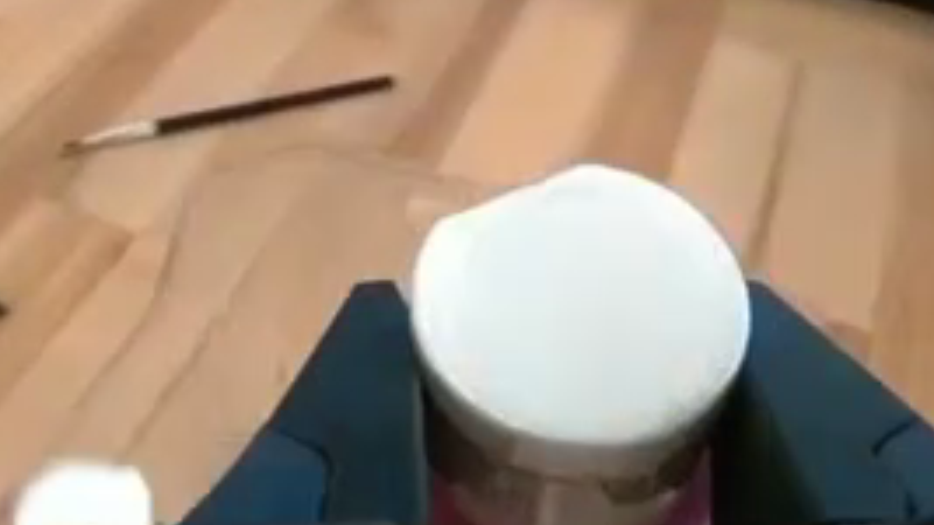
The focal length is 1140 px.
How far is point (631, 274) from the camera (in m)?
0.094
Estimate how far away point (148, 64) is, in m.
0.507
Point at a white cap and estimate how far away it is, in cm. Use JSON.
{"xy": [89, 498], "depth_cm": 23.1}
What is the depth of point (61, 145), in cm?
46.2
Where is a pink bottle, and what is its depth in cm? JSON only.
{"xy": [578, 281], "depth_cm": 9.3}
